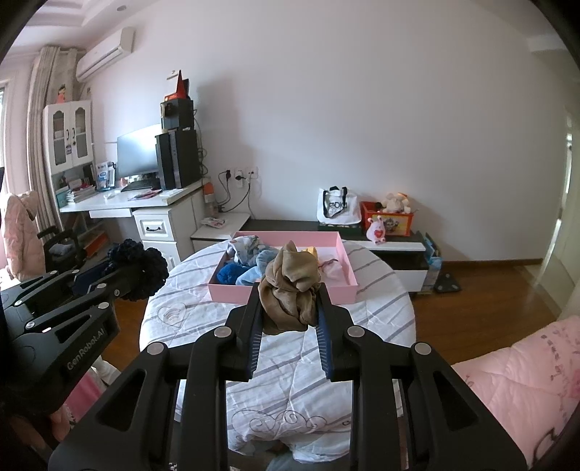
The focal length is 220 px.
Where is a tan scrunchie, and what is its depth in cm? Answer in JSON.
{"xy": [290, 290], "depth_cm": 10.0}
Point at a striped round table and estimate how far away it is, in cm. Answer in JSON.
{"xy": [203, 290], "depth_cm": 45.4}
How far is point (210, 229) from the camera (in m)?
1.431
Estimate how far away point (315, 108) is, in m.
1.294
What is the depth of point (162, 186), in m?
1.294
